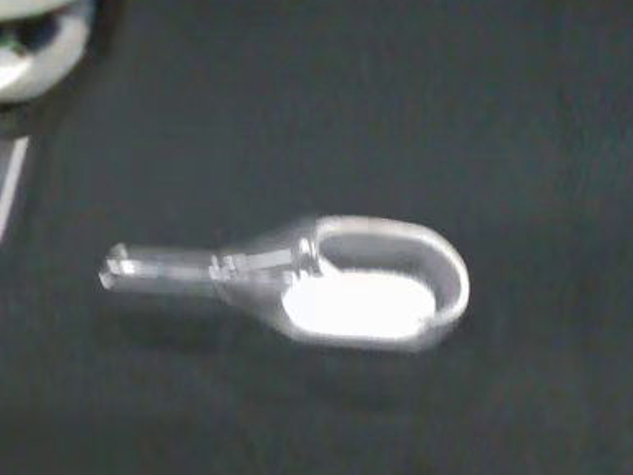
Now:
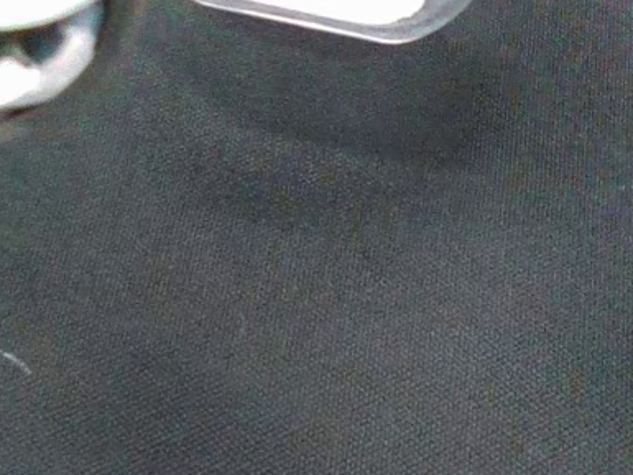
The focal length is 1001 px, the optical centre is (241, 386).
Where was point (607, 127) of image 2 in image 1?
[549, 376]
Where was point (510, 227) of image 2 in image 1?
[499, 444]
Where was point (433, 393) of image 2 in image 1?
out of view
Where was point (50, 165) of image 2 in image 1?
[231, 441]
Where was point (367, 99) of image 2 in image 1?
[405, 377]
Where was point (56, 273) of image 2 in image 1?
out of view
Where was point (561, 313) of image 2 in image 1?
out of view
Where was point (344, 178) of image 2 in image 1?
[398, 426]
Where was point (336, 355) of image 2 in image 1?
out of view
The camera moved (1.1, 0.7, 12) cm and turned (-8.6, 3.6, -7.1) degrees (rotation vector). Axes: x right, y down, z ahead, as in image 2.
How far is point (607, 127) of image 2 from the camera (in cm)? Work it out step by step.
Match in image 1: (549, 376)
Lens distortion: small
Corrected for the turn = (549, 376) rotated by (8.6, -3.6, 7.1) degrees = (492, 260)
Shift in y = 260 - 127 = 133 px
Pixels from centre = 260 - 386 = -126 px
Depth = (focal length * move down - pixels from centre * move ahead) / shift = (1001 * 0.7 - (-126) * 12) / 133 = (700.7 - (-1512)) / 133 = 2212.7 / 133 = 16.6 cm
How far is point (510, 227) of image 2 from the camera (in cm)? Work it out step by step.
Match in image 1: (499, 444)
Lens distortion: small
Corrected for the turn = (499, 444) rotated by (8.6, -3.6, 7.1) degrees = (433, 321)
Shift in y = 321 - 227 = 94 px
Pixels from centre = 321 - 386 = -65 px
Depth = (focal length * move down - pixels from centre * move ahead) / shift = (1001 * 0.7 - (-65) * 12) / 94 = (700.7 - (-780)) / 94 = 1480.7 / 94 = 15.8 cm
